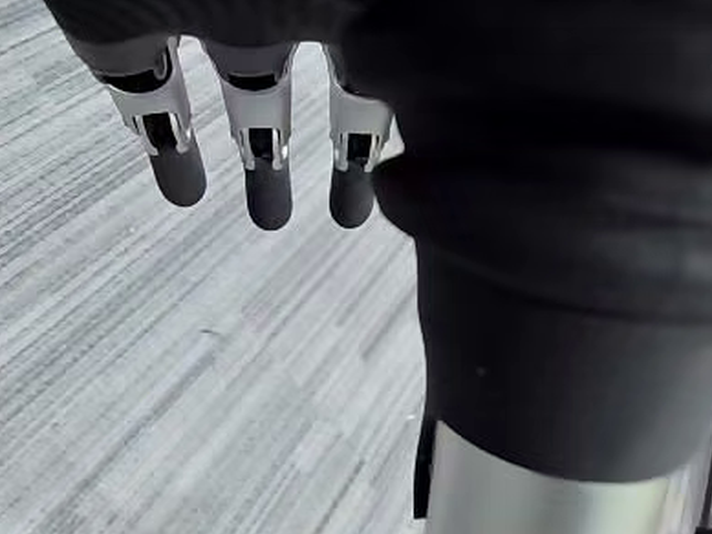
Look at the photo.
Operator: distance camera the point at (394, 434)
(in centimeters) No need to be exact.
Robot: 83 centimeters
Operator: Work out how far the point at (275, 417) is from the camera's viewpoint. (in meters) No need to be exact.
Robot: 0.71 meters
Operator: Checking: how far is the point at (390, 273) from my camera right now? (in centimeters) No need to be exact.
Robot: 90 centimeters
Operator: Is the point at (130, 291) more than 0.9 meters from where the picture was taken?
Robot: No
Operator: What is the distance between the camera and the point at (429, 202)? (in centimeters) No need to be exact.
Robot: 5 centimeters
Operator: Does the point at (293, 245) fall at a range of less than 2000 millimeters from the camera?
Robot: Yes
